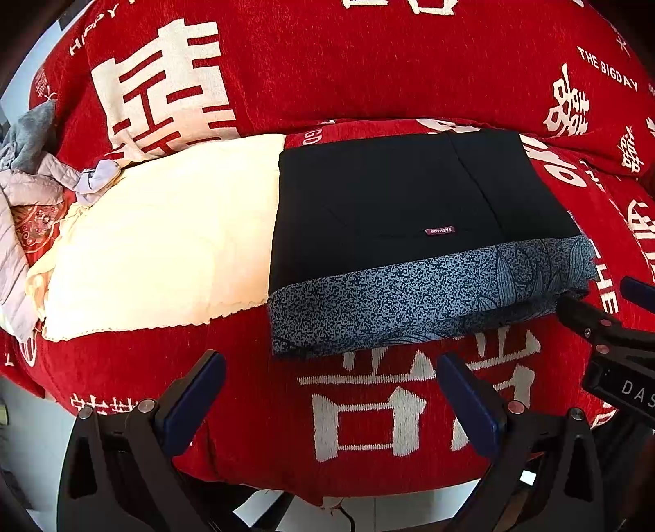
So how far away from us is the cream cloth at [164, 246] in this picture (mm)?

249 mm

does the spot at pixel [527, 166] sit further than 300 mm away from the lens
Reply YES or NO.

NO

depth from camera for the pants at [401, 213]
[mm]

174 mm

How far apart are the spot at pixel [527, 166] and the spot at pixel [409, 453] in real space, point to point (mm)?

271 mm

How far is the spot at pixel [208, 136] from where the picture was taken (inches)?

14.8 in

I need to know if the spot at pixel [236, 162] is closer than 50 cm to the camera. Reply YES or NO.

YES

